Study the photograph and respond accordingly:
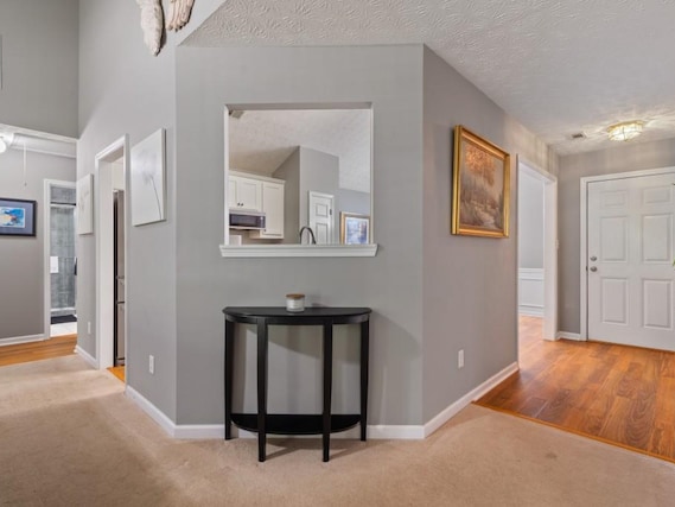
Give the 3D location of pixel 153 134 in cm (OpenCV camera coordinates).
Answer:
(-120, -77, 236)

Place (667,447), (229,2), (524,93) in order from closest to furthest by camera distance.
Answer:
(229,2)
(667,447)
(524,93)

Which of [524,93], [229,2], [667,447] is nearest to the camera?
[229,2]

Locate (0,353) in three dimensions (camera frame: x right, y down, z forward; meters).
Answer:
(-3.72, 1.10, 3.97)

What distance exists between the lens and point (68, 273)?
6.19 meters

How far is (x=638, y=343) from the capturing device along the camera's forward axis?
4.17m

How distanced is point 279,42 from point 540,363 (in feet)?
11.8

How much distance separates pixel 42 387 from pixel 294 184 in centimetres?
286

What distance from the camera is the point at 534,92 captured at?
280cm

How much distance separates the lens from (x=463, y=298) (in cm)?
258

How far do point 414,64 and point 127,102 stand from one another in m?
2.15

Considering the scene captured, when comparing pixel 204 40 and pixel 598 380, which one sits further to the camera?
pixel 598 380

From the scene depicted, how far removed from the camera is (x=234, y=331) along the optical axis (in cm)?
214

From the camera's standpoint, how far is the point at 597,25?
1989 millimetres

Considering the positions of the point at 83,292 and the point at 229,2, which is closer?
the point at 229,2

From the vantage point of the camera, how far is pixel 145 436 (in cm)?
216

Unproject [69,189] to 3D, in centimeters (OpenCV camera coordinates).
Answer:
(-395, -94, 531)

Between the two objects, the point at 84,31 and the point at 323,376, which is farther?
the point at 84,31

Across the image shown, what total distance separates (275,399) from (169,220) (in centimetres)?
127

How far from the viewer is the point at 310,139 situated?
3725 millimetres

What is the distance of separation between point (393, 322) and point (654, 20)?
2.13 meters

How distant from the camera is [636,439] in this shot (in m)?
2.17

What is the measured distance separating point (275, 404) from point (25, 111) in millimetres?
3793
